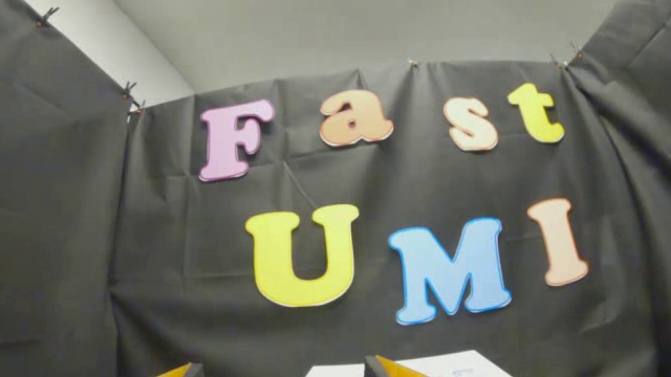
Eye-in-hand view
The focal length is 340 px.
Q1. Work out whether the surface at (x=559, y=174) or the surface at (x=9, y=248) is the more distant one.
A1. surface at (x=559, y=174)

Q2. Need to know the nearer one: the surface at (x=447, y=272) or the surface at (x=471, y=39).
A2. surface at (x=447, y=272)

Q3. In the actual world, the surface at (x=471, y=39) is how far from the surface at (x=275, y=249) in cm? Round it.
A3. 255

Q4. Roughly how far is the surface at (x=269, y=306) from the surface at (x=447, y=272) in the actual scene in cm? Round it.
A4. 53

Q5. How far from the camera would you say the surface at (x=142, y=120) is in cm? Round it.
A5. 126

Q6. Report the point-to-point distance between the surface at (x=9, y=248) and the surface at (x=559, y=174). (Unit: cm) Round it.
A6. 176

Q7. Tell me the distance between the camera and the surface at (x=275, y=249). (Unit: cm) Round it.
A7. 97

